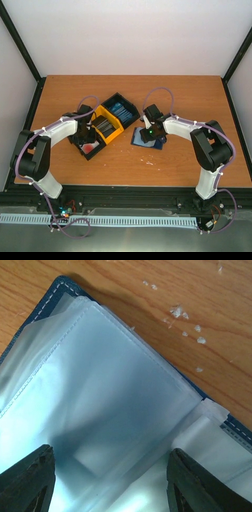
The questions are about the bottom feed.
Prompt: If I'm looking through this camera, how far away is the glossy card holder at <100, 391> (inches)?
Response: Somewhere near 3.7 in.

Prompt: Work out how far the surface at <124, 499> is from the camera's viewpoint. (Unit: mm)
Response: Estimated at 99 mm.

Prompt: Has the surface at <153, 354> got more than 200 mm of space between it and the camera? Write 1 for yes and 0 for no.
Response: 0

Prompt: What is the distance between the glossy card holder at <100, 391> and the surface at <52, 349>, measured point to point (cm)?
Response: It comes to 2.9 cm.

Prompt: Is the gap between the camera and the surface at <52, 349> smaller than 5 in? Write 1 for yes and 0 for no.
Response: 1

